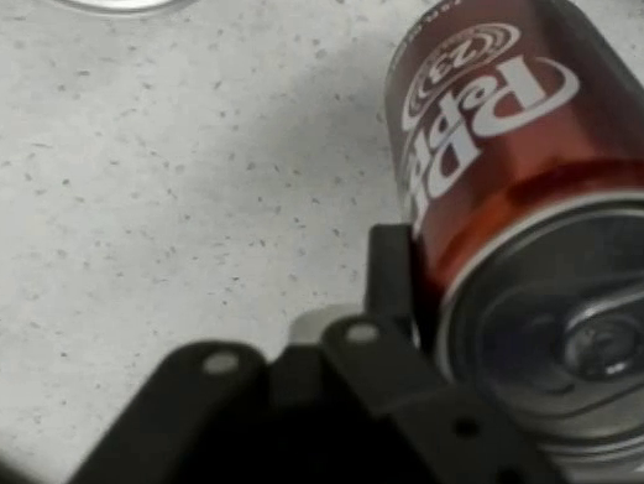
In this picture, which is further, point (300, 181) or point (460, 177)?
point (300, 181)

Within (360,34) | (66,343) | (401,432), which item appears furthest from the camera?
(66,343)

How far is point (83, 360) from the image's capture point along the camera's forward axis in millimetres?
376

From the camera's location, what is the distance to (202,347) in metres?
0.12

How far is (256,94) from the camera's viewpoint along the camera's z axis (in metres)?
0.29

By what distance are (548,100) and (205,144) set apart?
17.3cm

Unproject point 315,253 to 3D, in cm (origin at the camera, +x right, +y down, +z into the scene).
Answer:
(-0.2, 0.4, 33.8)

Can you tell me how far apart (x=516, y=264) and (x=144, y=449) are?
0.211 feet

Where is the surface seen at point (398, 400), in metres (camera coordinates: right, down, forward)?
(0.009, 0.018, 0.103)

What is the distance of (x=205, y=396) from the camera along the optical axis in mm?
112

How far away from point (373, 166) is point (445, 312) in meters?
0.17

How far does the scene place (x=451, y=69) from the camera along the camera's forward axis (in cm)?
17.9

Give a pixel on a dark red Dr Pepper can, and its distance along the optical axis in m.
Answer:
(519, 100), 0.158 m

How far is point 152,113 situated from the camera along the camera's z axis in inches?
11.84

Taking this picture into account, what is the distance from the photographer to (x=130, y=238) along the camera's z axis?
33.5cm

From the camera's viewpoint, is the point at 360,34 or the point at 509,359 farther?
the point at 360,34

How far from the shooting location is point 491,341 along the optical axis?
14.6 centimetres

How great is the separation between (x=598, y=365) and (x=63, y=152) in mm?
216
